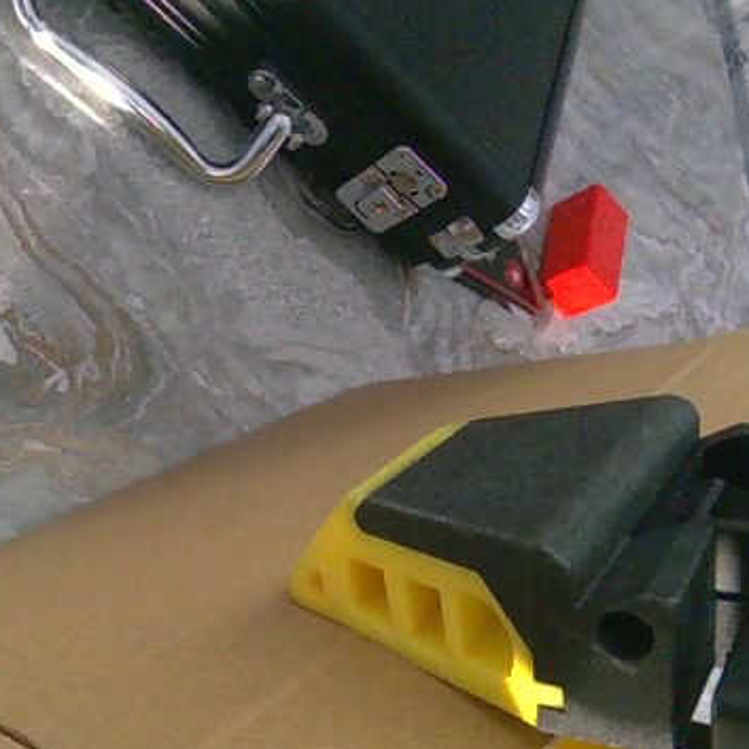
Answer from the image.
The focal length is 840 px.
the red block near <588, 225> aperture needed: 39 mm
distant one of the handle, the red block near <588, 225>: the red block
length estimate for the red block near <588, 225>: 68 mm
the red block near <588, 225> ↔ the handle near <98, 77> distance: 261 mm
